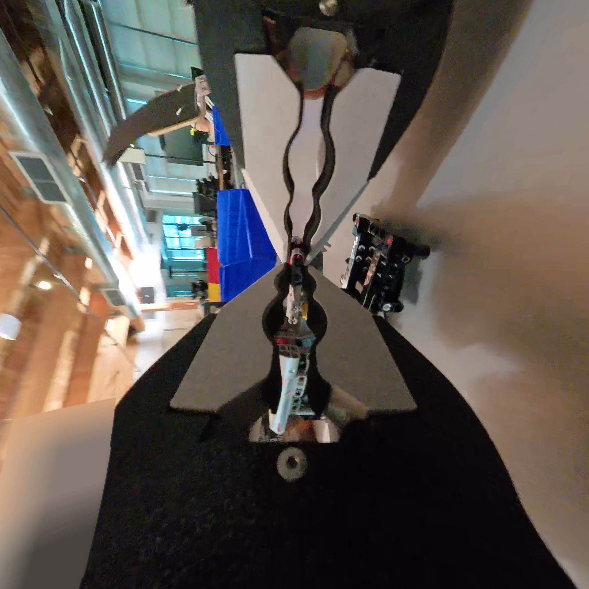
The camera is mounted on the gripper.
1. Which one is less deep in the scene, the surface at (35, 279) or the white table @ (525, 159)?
white table @ (525, 159)
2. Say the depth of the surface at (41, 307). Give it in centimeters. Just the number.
401.0
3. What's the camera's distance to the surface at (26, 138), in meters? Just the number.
2.794
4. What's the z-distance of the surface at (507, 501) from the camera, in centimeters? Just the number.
4.8
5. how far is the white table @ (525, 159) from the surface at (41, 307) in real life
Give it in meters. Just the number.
5.740
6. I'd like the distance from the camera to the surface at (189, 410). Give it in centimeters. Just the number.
6.4
